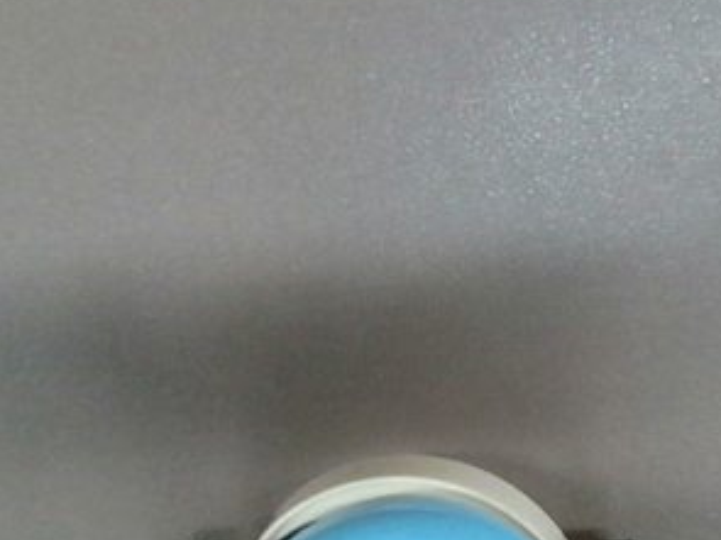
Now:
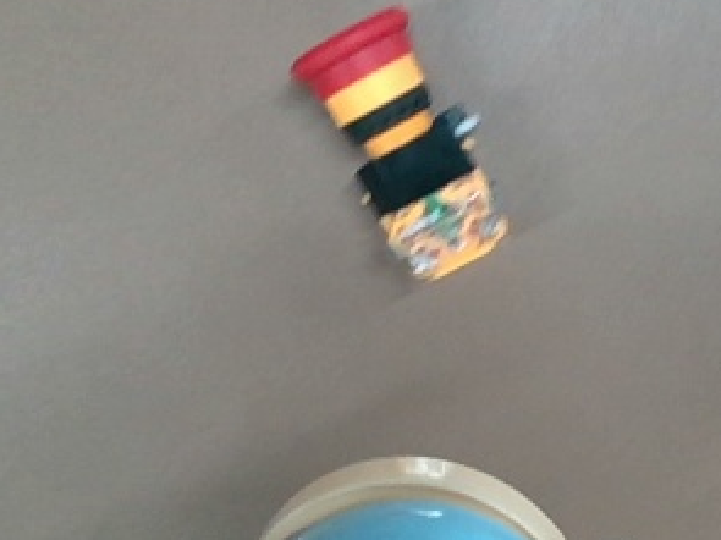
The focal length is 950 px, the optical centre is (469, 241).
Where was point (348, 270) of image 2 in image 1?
out of view
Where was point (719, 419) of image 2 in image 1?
out of view
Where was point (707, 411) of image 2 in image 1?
out of view
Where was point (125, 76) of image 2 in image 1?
out of view
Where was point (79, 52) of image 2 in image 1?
out of view
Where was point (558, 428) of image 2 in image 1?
out of view
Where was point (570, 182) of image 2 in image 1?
out of view
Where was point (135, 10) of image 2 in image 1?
out of view
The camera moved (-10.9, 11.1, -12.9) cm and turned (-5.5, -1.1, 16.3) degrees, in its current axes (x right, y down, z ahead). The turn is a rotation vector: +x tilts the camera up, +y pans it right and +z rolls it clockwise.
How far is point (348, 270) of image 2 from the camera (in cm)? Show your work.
In image 1: out of view, so can't triangulate
Depth by eye ~ 30.7 cm
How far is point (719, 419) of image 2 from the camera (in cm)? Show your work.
In image 1: out of view, so can't triangulate
Depth by eye ~ 31.2 cm
